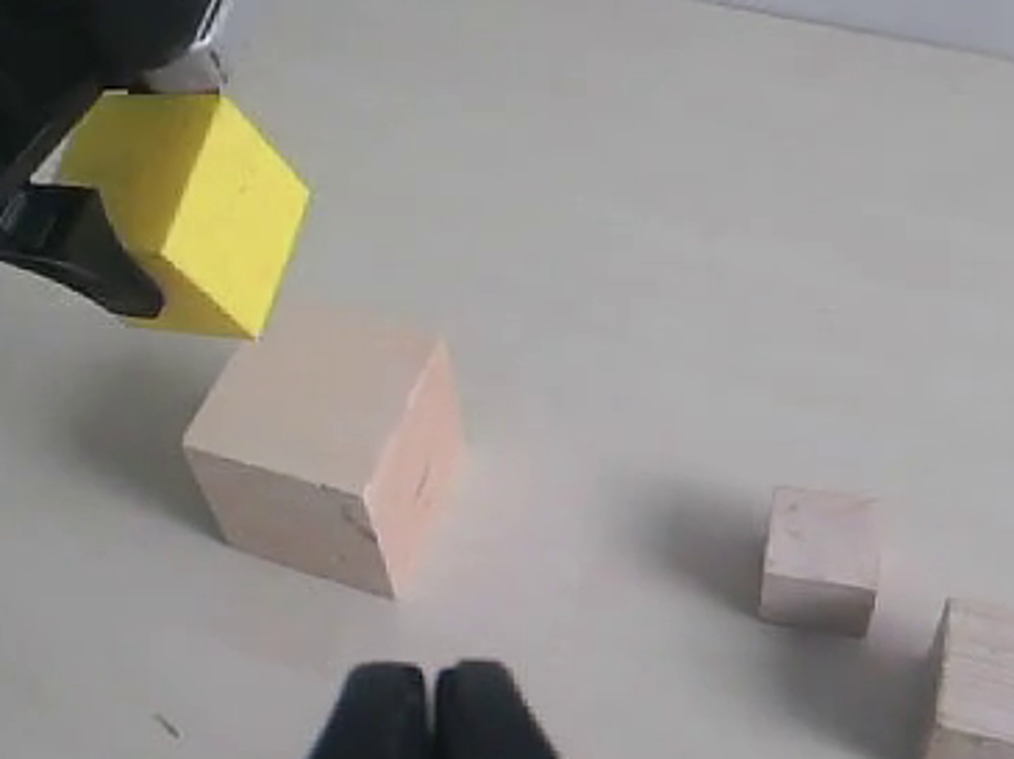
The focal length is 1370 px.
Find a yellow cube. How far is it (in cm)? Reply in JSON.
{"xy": [204, 201], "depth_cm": 39.6}
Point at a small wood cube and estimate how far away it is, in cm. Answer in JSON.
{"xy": [320, 446], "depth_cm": 51.6}
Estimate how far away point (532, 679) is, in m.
0.534
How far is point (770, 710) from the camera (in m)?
0.512
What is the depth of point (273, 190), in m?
0.420
